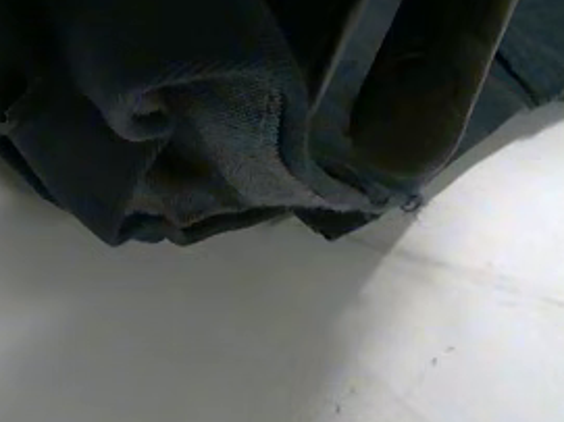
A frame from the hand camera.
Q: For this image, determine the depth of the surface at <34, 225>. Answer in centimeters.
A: 16.4
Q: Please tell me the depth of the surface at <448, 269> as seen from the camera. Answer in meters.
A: 0.219
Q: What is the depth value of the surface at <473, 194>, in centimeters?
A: 25.3
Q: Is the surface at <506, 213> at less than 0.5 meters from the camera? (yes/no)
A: Yes.
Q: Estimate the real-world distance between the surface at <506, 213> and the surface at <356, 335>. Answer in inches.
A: 3.5
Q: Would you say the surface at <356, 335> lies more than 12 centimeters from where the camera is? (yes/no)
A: Yes.
